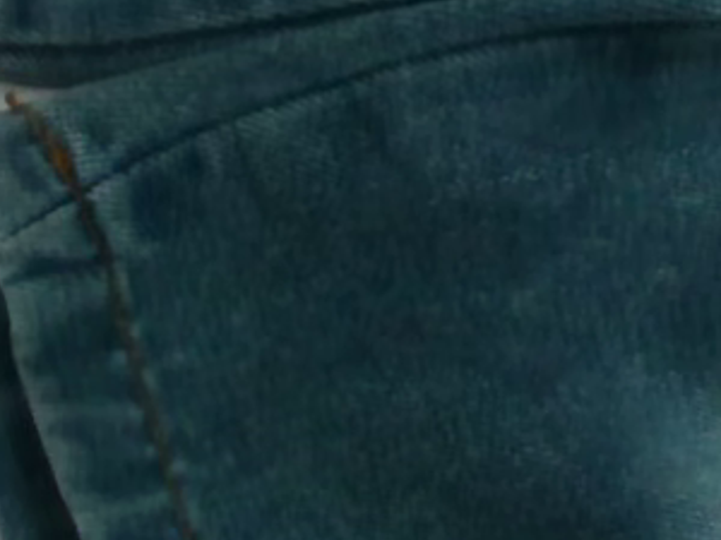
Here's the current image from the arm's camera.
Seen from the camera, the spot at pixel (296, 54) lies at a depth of 0.213 meters.
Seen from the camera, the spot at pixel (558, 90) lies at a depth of 0.216 meters.
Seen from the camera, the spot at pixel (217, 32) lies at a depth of 0.222 meters.
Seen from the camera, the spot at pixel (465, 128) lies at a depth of 0.212 meters.
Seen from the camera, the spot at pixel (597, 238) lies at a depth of 0.215 meters.
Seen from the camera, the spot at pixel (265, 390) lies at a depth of 0.214 meters.
